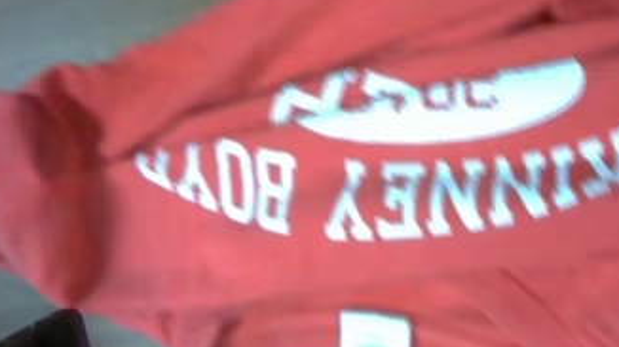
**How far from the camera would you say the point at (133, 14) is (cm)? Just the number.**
37.1

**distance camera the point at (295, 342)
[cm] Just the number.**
32.5

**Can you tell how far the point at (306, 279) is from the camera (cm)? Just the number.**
31.5

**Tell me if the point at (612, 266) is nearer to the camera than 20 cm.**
no

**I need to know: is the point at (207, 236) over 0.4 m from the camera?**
no

